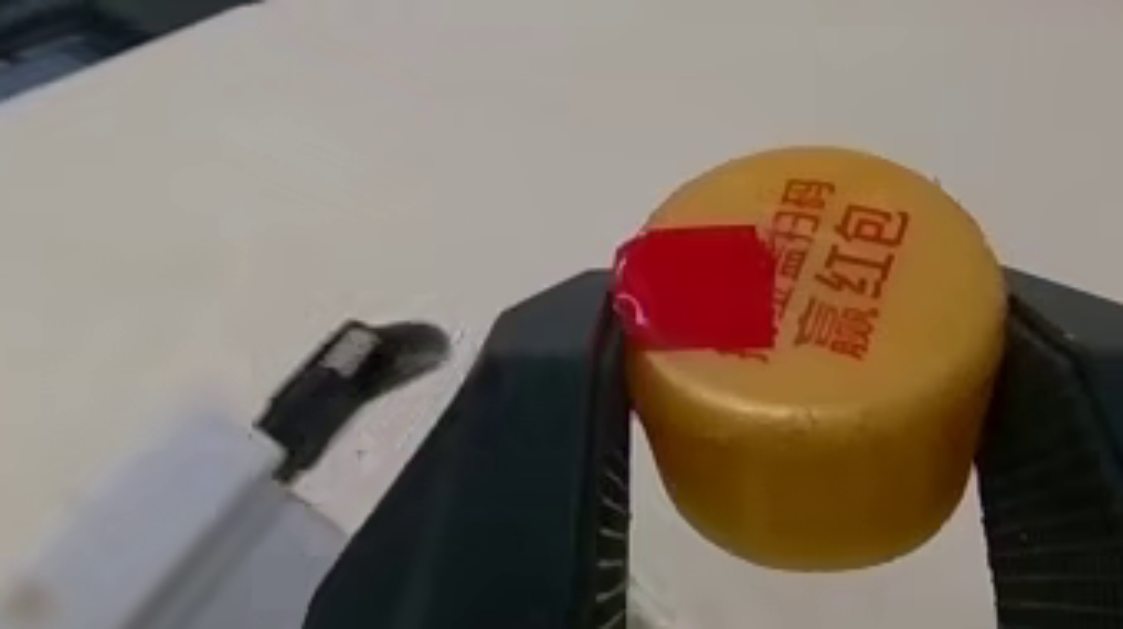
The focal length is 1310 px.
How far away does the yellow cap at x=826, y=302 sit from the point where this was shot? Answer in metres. 0.091 metres.
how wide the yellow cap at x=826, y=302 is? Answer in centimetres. 2.5 centimetres.
